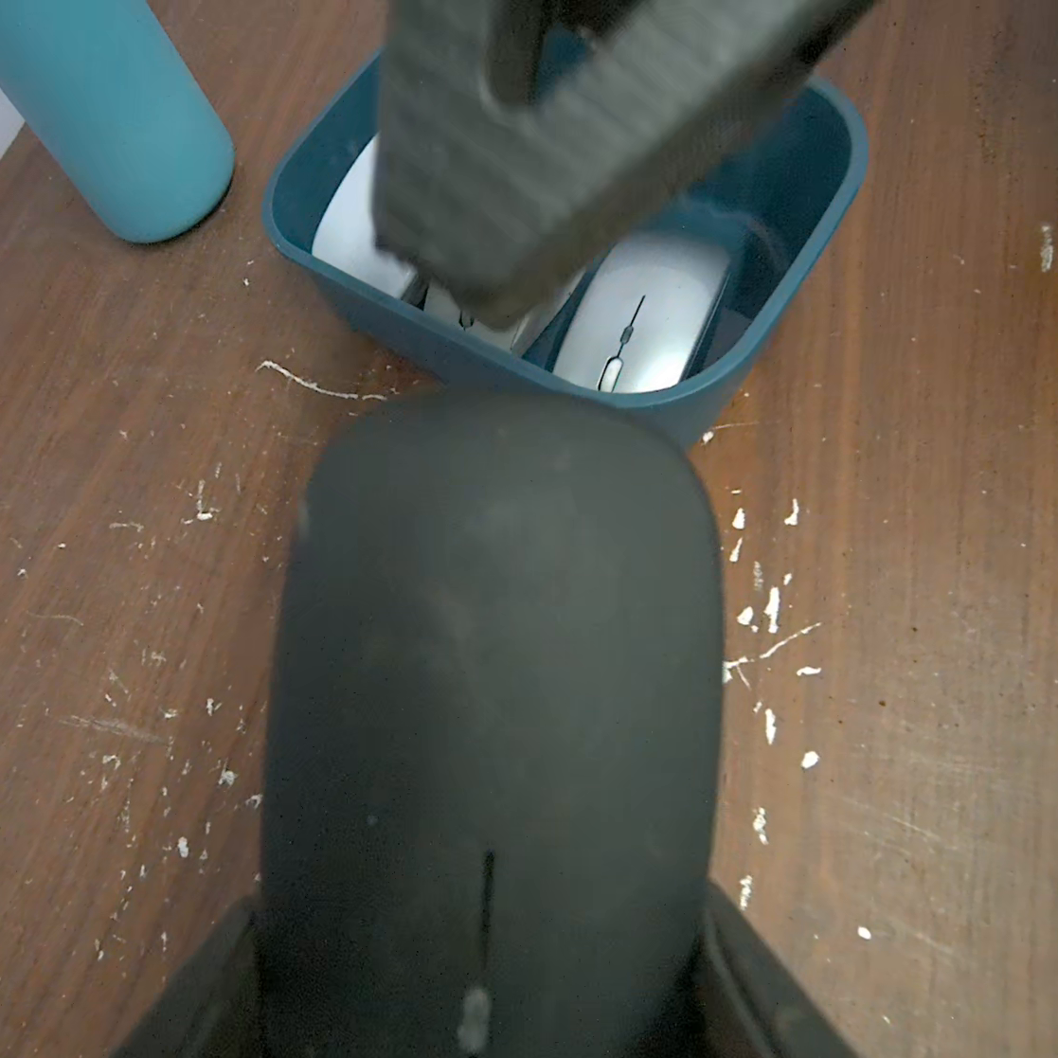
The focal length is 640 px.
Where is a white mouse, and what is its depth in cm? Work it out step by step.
Location: (648, 305)
Endpoints: (587, 289), (701, 339)
Span in the image = √((701 − 587)² + (339 − 289)²) = 124 px
Real span ≈ 5.5 cm
Distance from the camera = focal length × real span / span in the image = 640 × 5.5 / 124 = 28.4 cm
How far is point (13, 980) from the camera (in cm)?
26.9
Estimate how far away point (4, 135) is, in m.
0.53
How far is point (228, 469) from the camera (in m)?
0.34
